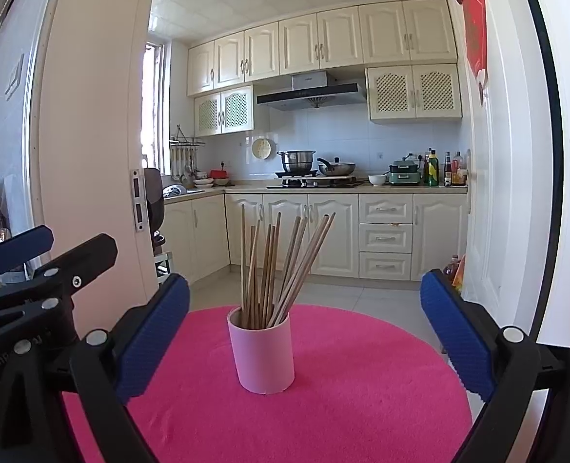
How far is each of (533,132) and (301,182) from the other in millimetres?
2274

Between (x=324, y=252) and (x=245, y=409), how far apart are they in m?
2.12

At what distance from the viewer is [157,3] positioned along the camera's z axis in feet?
5.79

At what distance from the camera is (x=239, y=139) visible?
122.14 inches

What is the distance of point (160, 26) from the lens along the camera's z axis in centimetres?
219.8

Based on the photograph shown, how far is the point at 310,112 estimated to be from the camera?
8.824 ft

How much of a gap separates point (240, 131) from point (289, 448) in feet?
10.06

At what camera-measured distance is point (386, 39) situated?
1924mm

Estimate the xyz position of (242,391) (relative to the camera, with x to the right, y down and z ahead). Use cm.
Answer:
(-6.2, 22.6, 37.8)

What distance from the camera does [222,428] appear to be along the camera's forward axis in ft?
1.01

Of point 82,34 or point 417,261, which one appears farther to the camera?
point 417,261

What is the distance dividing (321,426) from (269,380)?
0.10m

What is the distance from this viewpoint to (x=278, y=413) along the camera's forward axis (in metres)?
0.34

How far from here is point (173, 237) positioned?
85.86 inches

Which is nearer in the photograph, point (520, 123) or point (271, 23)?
point (520, 123)

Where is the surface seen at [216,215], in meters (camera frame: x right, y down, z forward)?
(-0.611, -0.137, 2.636)

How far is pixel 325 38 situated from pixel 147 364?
8.693 ft

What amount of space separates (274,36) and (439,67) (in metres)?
1.48

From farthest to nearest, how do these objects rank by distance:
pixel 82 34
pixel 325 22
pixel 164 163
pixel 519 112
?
pixel 164 163
pixel 325 22
pixel 82 34
pixel 519 112

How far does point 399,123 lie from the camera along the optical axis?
2343 millimetres

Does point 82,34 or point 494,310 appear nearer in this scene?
point 82,34

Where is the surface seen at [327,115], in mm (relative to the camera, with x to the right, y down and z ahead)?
(392, -1069, 2619)

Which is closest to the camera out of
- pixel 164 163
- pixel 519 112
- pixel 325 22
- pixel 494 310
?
pixel 519 112
